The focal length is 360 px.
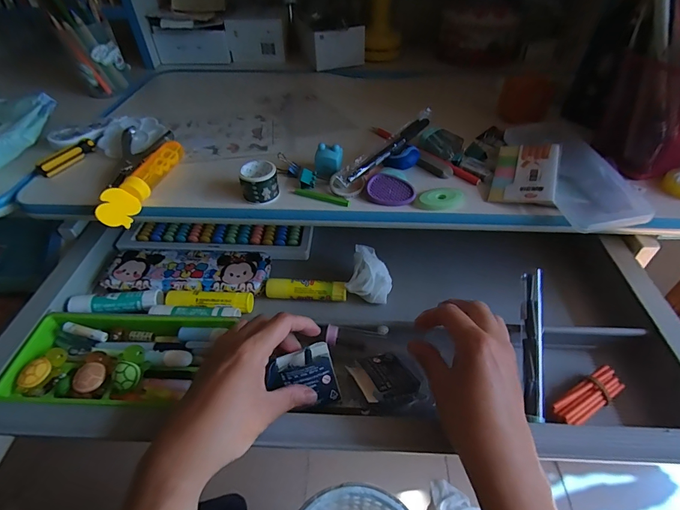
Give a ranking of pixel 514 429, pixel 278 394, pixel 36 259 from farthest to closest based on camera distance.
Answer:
pixel 36 259 → pixel 278 394 → pixel 514 429

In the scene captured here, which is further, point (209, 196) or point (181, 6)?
point (181, 6)

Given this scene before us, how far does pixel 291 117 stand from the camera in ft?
1.668

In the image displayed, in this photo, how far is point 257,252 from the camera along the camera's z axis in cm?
47.0

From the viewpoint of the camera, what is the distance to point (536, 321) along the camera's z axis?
13.74 inches

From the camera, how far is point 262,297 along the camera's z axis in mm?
435

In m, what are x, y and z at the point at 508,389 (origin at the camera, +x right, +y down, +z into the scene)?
(0.117, 0.094, 0.255)

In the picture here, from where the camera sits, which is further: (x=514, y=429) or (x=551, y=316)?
(x=551, y=316)

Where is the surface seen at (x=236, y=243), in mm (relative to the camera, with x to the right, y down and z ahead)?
(-140, -16, 491)

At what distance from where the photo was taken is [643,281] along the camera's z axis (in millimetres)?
394

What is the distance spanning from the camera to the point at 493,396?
247mm

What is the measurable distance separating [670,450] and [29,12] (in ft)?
3.373

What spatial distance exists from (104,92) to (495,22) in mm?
638

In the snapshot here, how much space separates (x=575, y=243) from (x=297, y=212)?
13.82 inches

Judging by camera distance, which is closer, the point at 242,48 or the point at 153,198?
the point at 153,198

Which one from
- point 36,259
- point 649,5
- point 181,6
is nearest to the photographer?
point 649,5

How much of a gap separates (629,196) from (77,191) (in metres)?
0.586

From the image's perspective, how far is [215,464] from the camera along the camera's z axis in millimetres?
244

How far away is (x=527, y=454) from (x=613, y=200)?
0.241m

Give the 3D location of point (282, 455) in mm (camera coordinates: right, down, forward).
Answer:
(-123, 428, 777)

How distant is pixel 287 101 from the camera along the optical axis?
55.3 centimetres

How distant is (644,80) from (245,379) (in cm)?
44.9

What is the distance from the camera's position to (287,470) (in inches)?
29.88
